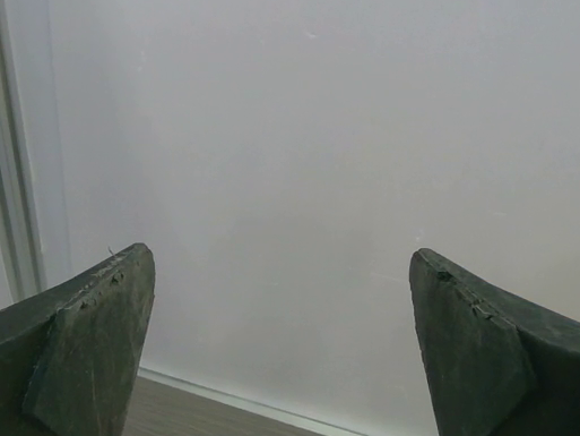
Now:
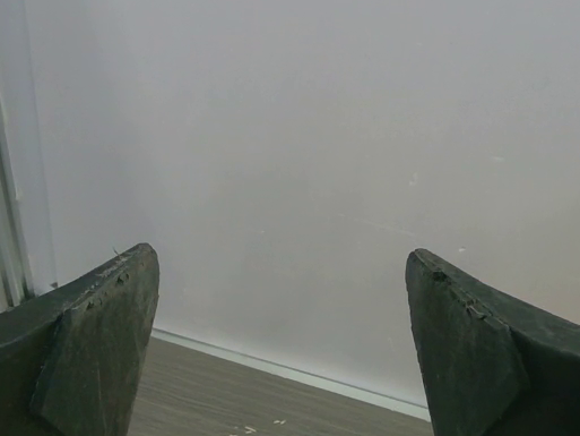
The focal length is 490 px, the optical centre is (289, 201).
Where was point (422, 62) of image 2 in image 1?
[421, 126]
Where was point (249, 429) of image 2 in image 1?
out of view
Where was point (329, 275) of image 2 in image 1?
[339, 325]
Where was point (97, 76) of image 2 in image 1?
[118, 139]
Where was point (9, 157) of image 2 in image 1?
[35, 213]
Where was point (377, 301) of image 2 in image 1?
[386, 351]
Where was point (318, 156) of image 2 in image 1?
[325, 213]
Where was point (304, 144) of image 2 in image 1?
[312, 201]
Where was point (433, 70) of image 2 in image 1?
[432, 134]
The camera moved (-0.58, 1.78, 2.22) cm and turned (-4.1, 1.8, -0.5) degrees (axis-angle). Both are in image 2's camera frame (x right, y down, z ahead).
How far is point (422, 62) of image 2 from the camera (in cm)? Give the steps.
In image 1: (421, 126)
Lens distortion: small
With the camera's turn undone = (421, 126) rotated by (4.1, -1.8, 0.5) degrees = (407, 92)
Parallax in y = 92 - 62 = 30 px
Pixels from centre = 92 - 201 = -109 px
Depth = (focal length * move down - pixels from centre * move ahead) / parallax = (490 * 1.78 - (-109) * 2.22) / 30 = (872.2 - (-241.98)) / 30 = 1114.18 / 30 = 37.1 cm
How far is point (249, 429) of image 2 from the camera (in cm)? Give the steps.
In image 1: out of view, so can't triangulate
Depth by eye ≈ 52.2 cm
